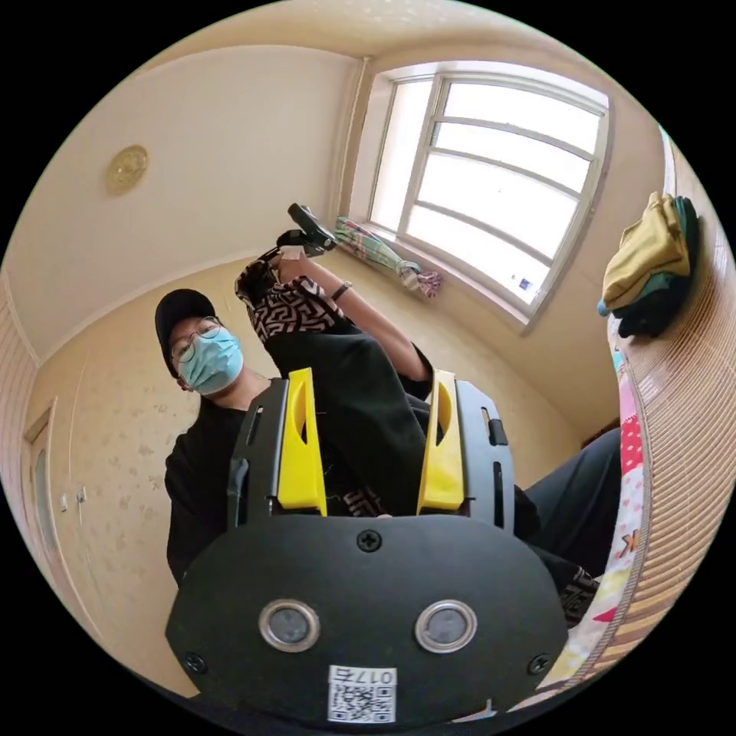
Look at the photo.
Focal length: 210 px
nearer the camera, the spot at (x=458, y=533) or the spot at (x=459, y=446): The spot at (x=458, y=533).
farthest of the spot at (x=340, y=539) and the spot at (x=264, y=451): The spot at (x=264, y=451).
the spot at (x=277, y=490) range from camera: 6.0 cm.
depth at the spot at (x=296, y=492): 6.0 cm.
